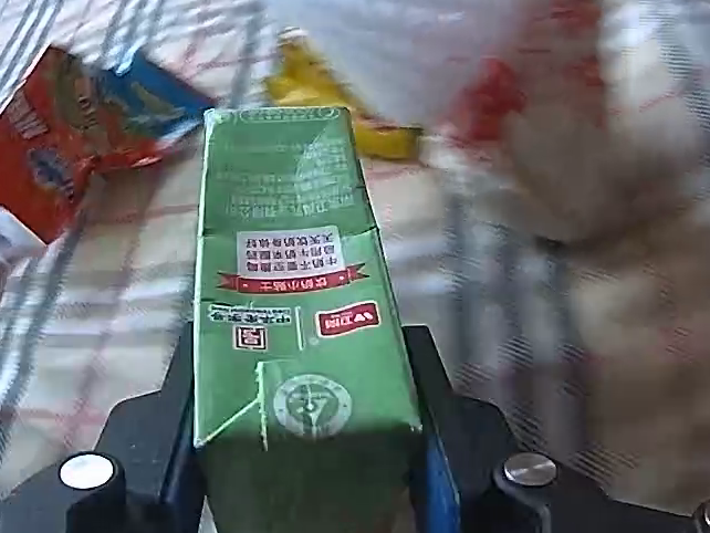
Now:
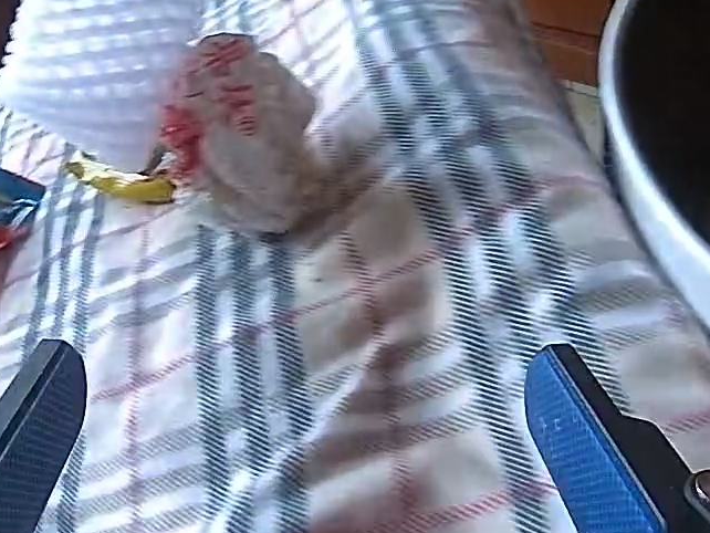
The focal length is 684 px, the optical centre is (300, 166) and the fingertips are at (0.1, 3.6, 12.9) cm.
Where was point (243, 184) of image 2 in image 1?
[556, 180]
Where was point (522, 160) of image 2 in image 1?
out of view
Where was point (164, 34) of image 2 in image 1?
out of view
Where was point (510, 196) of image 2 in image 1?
out of view
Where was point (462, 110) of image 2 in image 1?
out of view
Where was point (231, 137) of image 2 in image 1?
[565, 120]
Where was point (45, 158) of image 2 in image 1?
[215, 62]
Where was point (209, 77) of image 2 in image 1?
[555, 35]
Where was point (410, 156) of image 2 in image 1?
out of view
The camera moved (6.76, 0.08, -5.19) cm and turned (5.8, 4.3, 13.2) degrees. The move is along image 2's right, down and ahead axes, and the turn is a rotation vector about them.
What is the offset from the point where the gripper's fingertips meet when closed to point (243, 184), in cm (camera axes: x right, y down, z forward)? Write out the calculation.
Match in image 1: (556, 180)
Lens distortion: small
Without the rotation = (556, 180) rotated by (-5.8, -4.3, -13.2) degrees = (504, 196)
Parallax in x = 504 - 243 = 261 px
Pixels from centre = 504 - 300 = 204 px
Depth = (focal length * move right - pixels from centre * move ahead) / parallax = (684 * 6.76 - 204 * (-5.19)) / 261 = (4623.84 - (-1058.76)) / 261 = 5682.6 / 261 = 21.8 cm
Right of the camera = (x - centre x) * depth / focal length = (243 - 300) * 21.8 / 684 = -1.8 cm
Down from the camera = (y - centre y) * depth / focal length = (184 - 166) * 21.8 / 684 = 0.6 cm
From the fingertips = (right, down, depth) - fingertips = (-1.8, 0.6, 21.8) - (0.1, 3.6, 12.9) = (-1.9, -3.0, 8.9) cm
Between the fingers? no
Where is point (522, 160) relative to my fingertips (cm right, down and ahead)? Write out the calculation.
Match in image 1: out of view, so can't triangulate
Depth ~ 18.6 cm
Right of the camera ~ 6.3 cm
Down from the camera ~ -0.2 cm
From the fingertips = (right, down, depth) - fingertips = (6.3, -0.2, 18.6) - (0.1, 3.6, 12.9) = (6.2, -3.8, 5.7) cm
Between the fingers? no
